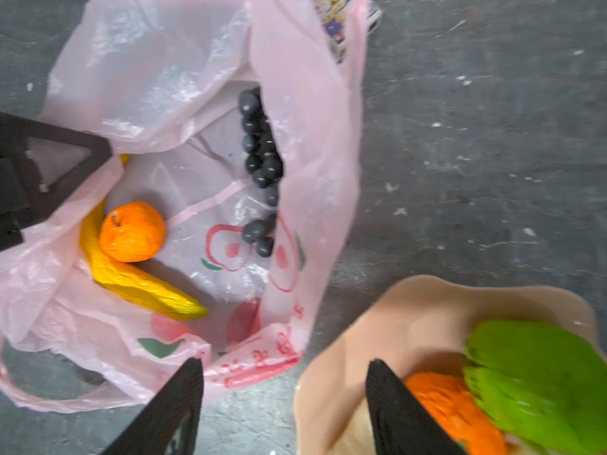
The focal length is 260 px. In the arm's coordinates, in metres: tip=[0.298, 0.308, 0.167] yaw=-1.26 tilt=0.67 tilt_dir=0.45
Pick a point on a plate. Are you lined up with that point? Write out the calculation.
Plate: pixel (414, 310)
Going straight down, the gripper lands at: (295, 330)
Gap right in the picture ≈ 0.087 m
Gap up in the picture ≈ 0.006 m
Picture right, in the arm's axes = (cos(yaw), sin(yaw)) = (cos(-1.26), sin(-1.26)) = (0.306, -0.952)
Picture up, in the arm's axes = (-sin(yaw), cos(yaw)) = (0.952, 0.306)
Move = gap right × picture right + gap up × picture up = 0.087 × (0.306, -0.952) + 0.006 × (0.952, 0.306) = (0.032, -0.081) m
New position = tip + move = (0.298, 0.308) + (0.032, -0.081) = (0.330, 0.227) m
Distance to move = √(0.032² + (-0.081)²) = 0.087 m
Lined up (within 0.02 m)? 0.087 ≥ 0.02, so no
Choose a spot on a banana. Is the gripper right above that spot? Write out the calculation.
Banana: pixel (138, 286)
Going straight down, the gripper lands at: (295, 330)
Gap right in the picture ≈ -0.140 m
Gap up in the picture ≈ 0.024 m
Picture right, in the arm's axes = (cos(yaw), sin(yaw)) = (cos(-1.26), sin(-1.26)) = (0.306, -0.952)
Picture up, in the arm's axes = (-sin(yaw), cos(yaw)) = (0.952, 0.306)
Move = gap right × picture right + gap up × picture up = -0.140 × (0.306, -0.952) + 0.024 × (0.952, 0.306) = (-0.020, 0.141) m
New position = tip + move = (0.298, 0.308) + (-0.020, 0.141) = (0.278, 0.449) m
Distance to move = √((-0.020)² + 0.141²) = 0.142 m
Lined up (within 0.02 m)? 0.142 ≥ 0.02, so no
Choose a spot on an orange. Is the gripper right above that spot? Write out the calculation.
Orange: pixel (132, 231)
Going straight down, the gripper lands at: (295, 330)
Gap right in the picture ≈ -0.150 m
Gap up in the picture ≈ 0.069 m
Picture right, in the arm's axes = (cos(yaw), sin(yaw)) = (cos(-1.26), sin(-1.26)) = (0.306, -0.952)
Picture up, in the arm's axes = (-sin(yaw), cos(yaw)) = (0.952, 0.306)
Move = gap right × picture right + gap up × picture up = -0.150 × (0.306, -0.952) + 0.069 × (0.952, 0.306) = (0.020, 0.164) m
New position = tip + move = (0.298, 0.308) + (0.020, 0.164) = (0.318, 0.472) m
Distance to move = √(0.020² + 0.164²) = 0.165 m
Lined up (within 0.02 m)? 0.165 ≥ 0.02, so no
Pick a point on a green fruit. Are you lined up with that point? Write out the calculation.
Green fruit: pixel (540, 383)
Going straight down, the gripper lands at: (295, 330)
Gap right in the picture ≈ 0.134 m
Gap up in the picture ≈ -0.024 m
Picture right, in the arm's axes = (cos(yaw), sin(yaw)) = (cos(-1.26), sin(-1.26)) = (0.306, -0.952)
Picture up, in the arm's axes = (-sin(yaw), cos(yaw)) = (0.952, 0.306)
Move = gap right × picture right + gap up × picture up = 0.134 × (0.306, -0.952) + (-0.024) × (0.952, 0.306) = (0.018, -0.135) m
New position = tip + move = (0.298, 0.308) + (0.018, -0.135) = (0.316, 0.173) m
Distance to move = √(0.018² + (-0.135)²) = 0.136 m
Lined up (within 0.02 m)? 0.136 ≥ 0.02, so no
